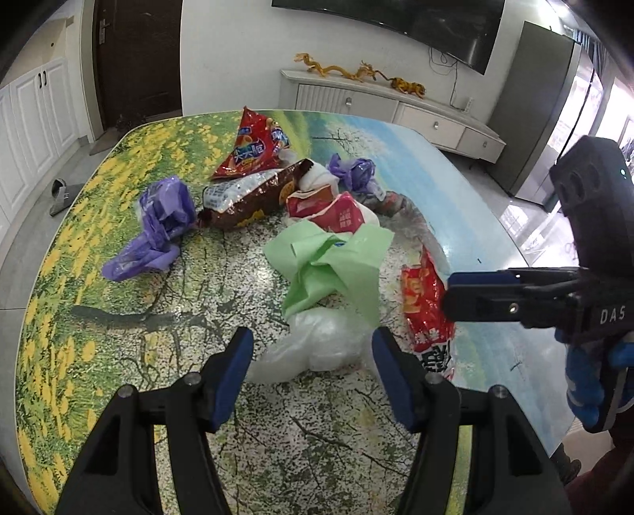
**Question:** Compute the depth of the white TV cabinet at [396, 106] in camera coordinates. Use centimeters.
**Answer:** About 110.9cm.

**Question:** For this image, determine the depth of the purple bag at [158, 229]. Use centimeters.
**Answer:** About 15.0cm.

**Question:** How far is the table at [118, 317] from where the picture was taken? Use centimeters.
**Answer:** About 12.8cm.

**Question:** When you look at this photo, can you tell me which of the two, the red chip bag at [253, 146] or the brown wrapper at [253, 197], is positioned farther away from the camera that took it?
**Answer:** The red chip bag.

**Question:** how far away is the crumpled green sheet at [333, 265] from the camera in this shot
Use centimeters.
**Answer:** About 11.6cm.

**Question:** how far away is the crumpled green sheet at [333, 265] from the white TV cabinet at [396, 106]
Use centimeters.
**Answer:** About 142.7cm.

**Question:** The point at [207, 102] — depth? Use centimeters.
**Answer:** About 111.2cm.

